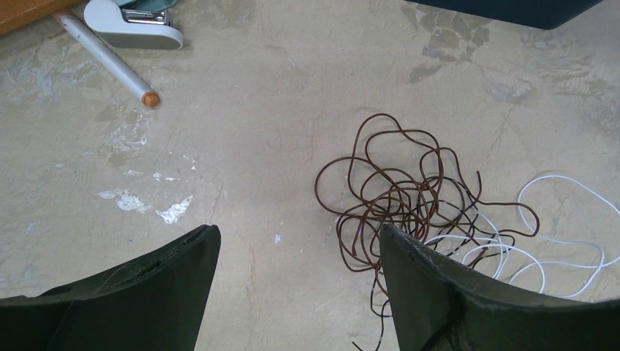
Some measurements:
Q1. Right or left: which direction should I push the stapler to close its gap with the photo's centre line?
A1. right

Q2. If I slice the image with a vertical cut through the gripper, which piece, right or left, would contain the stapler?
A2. left

